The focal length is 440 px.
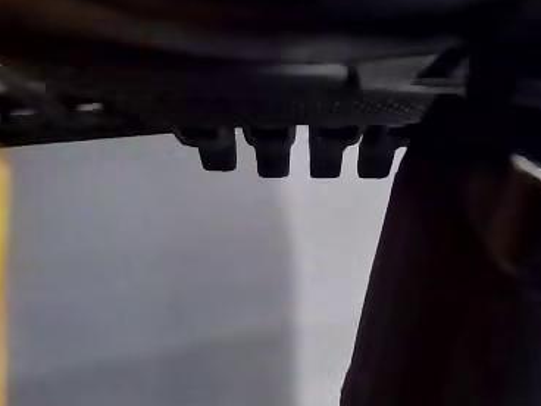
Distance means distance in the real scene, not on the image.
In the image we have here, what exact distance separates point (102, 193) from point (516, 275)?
13.2 cm

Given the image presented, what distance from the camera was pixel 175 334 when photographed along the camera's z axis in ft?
0.46

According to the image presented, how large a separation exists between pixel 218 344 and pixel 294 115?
10.3cm

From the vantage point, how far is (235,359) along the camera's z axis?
143mm

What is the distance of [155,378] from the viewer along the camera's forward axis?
0.14m

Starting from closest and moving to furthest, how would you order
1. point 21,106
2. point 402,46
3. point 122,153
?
point 402,46 → point 21,106 → point 122,153

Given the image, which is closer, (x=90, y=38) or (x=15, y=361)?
(x=90, y=38)

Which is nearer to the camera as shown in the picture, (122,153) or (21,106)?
(21,106)

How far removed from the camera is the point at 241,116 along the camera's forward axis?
2.44 inches

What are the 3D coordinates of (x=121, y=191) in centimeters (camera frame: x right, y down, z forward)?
(-4.9, -0.3, 14.9)

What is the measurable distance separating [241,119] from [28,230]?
0.10 m

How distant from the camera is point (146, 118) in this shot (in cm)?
6.4

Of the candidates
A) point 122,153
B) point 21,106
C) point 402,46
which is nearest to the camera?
point 402,46

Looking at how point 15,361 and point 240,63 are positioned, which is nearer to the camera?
point 240,63

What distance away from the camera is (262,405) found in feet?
0.46

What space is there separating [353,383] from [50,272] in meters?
0.11

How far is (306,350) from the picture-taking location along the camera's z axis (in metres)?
0.15

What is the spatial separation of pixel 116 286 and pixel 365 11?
0.12 meters

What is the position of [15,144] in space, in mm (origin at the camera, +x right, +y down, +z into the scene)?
(-61, -14, 110)

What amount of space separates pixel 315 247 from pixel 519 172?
0.12 metres

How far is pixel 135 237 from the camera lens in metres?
0.15

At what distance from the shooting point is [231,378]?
141 millimetres

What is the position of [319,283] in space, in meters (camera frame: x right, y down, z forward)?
(0.018, 0.029, 0.156)
